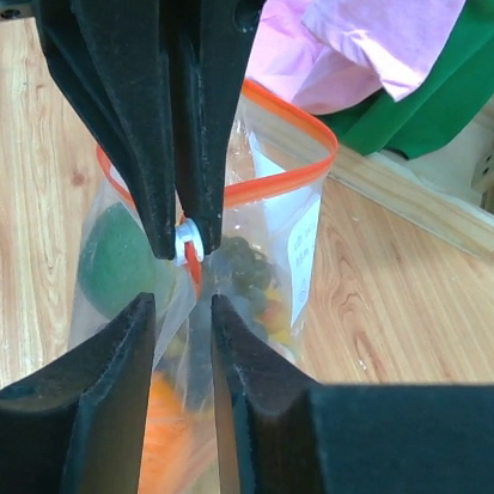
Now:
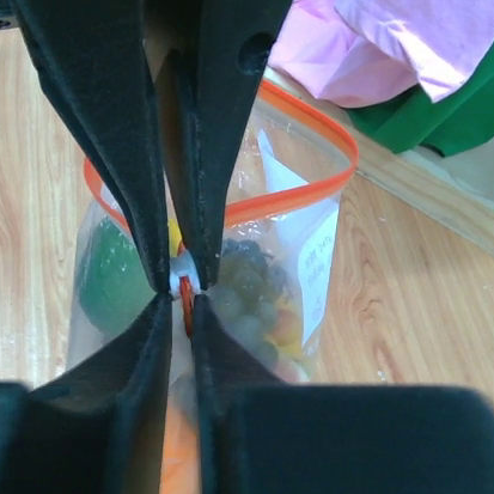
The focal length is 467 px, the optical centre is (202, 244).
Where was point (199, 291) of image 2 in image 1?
[203, 256]
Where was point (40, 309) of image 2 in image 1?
[31, 314]
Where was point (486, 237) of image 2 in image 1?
[451, 231]
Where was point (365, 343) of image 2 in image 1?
[346, 335]
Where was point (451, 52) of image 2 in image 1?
[408, 55]
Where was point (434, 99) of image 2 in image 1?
[397, 99]
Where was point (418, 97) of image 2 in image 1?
[381, 100]
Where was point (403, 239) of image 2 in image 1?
[375, 237]
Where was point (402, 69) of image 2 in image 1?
[366, 75]
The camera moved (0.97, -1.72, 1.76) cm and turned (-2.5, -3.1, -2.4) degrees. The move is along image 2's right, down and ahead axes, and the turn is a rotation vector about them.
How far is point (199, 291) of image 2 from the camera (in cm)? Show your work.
In image 1: (203, 256)
Lens distortion: small
Corrected for the turn = (203, 256) rotated by (2.5, 3.1, 2.4) degrees = (228, 236)
Disparity in y = 236 - 291 = -55 px
Pixels from centre = 236 - 244 = -8 px
Depth = (focal length * move down - pixels from centre * move ahead) / disparity = (467 * (-1.72) - (-8) * 1.76) / (-55) = (-803.24 - (-14.08)) / (-55) = -789.16 / (-55) = 14.3 cm
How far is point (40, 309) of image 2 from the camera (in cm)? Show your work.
In image 1: (31, 314)
Lens distortion: small
Corrected for the turn = (31, 314) rotated by (2.5, 3.1, 2.4) degrees = (58, 286)
Disparity in y = 286 - 309 = -23 px
Pixels from centre = 286 - 244 = 42 px
Depth = (focal length * move down - pixels from centre * move ahead) / disparity = (467 * (-1.72) - 42 * 1.76) / (-23) = (-803.24 - 73.92) / (-23) = -877.16 / (-23) = 38.1 cm
